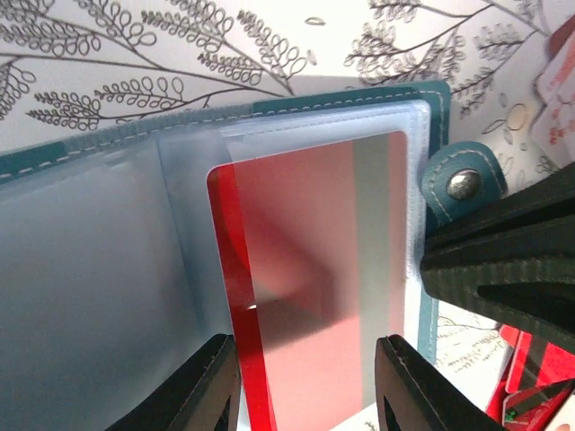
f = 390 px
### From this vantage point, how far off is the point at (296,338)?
Roughly 10.4 centimetres.

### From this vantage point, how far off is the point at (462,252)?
Roughly 10.4 centimetres.

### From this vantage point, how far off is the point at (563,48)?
Roughly 12.0 centimetres.

